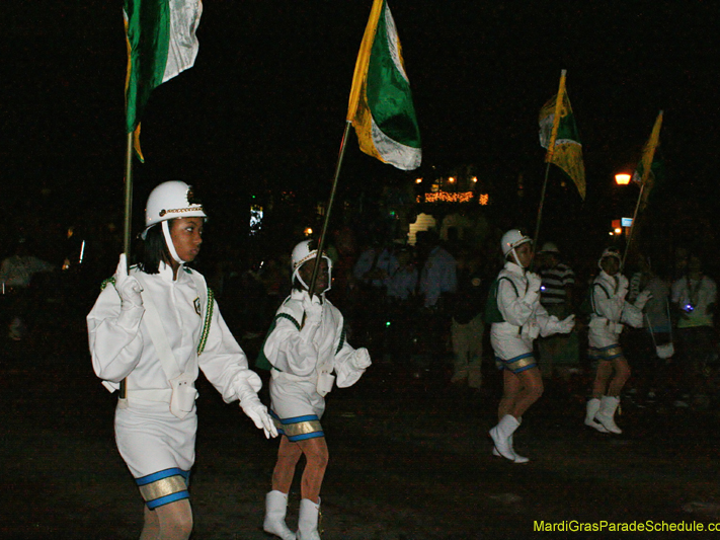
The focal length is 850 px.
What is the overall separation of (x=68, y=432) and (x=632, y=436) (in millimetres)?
5753

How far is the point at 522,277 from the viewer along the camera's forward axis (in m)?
7.80

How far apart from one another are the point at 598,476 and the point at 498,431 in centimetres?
96

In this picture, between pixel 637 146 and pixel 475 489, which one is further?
pixel 637 146

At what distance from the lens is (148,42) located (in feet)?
13.1

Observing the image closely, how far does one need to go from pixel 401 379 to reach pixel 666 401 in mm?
3731

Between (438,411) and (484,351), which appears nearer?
(438,411)

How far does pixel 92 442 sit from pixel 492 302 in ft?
13.1

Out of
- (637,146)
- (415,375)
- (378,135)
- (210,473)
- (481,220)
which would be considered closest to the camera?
(378,135)

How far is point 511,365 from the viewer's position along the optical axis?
7672 mm

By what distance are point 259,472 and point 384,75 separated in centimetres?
347

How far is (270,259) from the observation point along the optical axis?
52.1 ft

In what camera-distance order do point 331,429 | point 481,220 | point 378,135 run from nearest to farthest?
point 378,135 → point 331,429 → point 481,220

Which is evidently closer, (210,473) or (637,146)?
(210,473)

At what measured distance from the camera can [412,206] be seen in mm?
18246

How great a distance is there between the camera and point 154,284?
12.9 ft

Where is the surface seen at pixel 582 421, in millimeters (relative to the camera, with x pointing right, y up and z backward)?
(2501, -1705, -9512)

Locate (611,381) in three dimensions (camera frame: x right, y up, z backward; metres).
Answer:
(2.66, -1.18, -8.98)

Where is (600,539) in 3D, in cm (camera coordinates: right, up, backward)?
(158, -177, -557)

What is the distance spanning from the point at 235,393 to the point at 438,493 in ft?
9.58

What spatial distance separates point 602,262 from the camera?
933cm

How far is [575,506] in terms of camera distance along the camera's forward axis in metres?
6.19

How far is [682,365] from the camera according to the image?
13.3 meters
